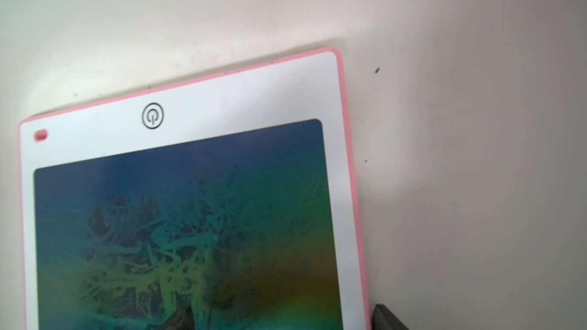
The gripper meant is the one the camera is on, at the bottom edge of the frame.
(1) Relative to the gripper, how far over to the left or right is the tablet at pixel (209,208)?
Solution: Roughly 1.4 inches to the left.
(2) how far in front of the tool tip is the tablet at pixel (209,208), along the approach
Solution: 1.1 inches ahead.
